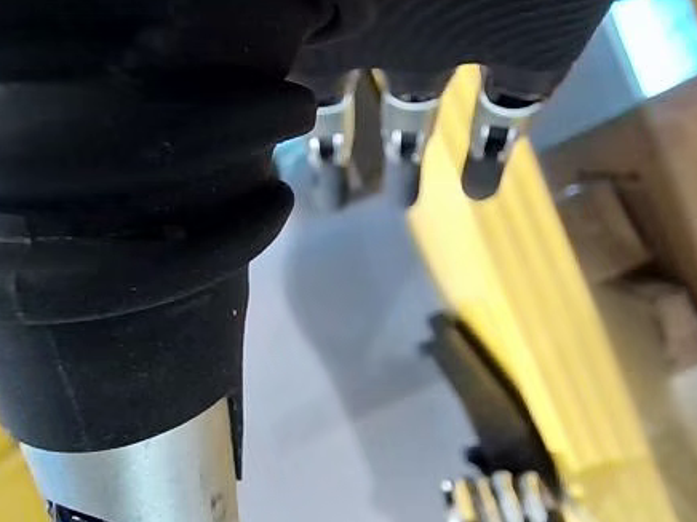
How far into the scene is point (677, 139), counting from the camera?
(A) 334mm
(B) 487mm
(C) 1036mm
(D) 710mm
B

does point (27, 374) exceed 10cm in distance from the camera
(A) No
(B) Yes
A

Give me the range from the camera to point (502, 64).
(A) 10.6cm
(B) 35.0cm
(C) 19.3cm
A

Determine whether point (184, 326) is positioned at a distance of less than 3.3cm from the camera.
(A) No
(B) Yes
A

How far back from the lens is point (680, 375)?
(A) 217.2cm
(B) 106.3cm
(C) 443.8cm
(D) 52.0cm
D

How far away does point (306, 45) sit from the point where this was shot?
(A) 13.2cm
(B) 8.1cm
B

